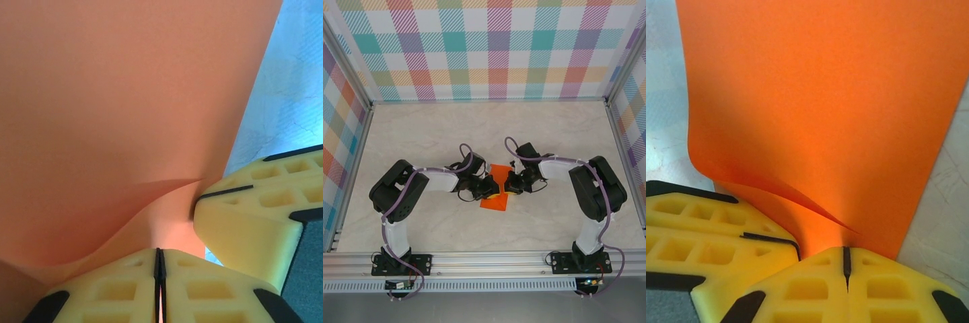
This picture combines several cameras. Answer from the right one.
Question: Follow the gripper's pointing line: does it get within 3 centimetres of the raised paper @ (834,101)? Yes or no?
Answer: no

